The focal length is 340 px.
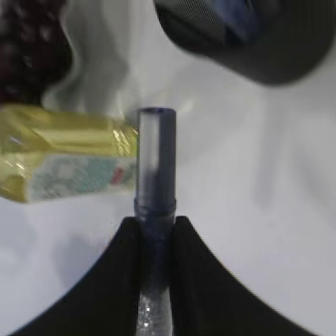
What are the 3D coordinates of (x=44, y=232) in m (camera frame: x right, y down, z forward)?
(-0.155, 0.081, 0.434)

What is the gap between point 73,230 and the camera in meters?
0.403

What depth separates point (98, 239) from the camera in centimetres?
38.1

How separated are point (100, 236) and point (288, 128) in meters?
0.227

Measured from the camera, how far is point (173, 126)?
4.01 inches

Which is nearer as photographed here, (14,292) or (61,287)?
(61,287)

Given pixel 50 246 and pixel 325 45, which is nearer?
pixel 325 45

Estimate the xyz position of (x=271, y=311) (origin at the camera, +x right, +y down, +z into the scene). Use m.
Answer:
(0.020, 0.028, 0.069)

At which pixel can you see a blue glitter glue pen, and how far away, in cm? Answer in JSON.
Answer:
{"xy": [155, 164], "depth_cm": 10.1}

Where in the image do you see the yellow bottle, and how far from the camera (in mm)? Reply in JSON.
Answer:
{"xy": [36, 164], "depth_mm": 232}

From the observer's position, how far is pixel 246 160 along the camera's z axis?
11.05 inches

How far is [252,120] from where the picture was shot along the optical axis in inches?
10.83

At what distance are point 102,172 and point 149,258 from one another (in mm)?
191

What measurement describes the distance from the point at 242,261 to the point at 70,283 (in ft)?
0.731

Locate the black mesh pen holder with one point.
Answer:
(260, 35)

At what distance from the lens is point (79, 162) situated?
260 millimetres

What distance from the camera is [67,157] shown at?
249mm

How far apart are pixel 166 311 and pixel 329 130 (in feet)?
0.617

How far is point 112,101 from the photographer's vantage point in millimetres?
356

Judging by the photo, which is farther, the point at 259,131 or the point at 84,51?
the point at 84,51
